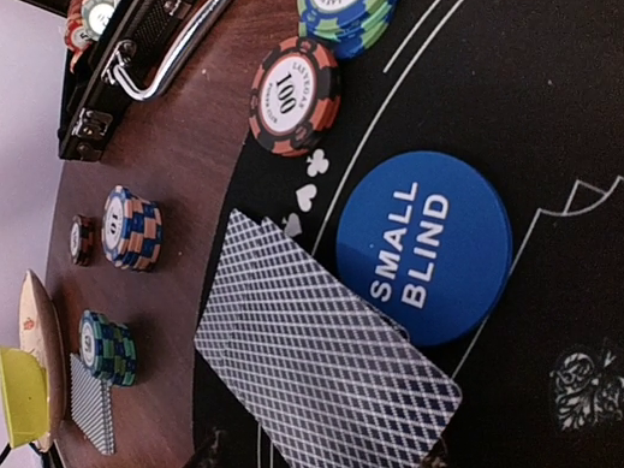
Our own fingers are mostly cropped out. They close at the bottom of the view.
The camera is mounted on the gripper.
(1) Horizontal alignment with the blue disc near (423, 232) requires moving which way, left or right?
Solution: Right.
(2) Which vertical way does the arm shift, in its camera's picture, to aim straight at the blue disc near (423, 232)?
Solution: Up.
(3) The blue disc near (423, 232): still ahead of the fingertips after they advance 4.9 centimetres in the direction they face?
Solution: Nope.
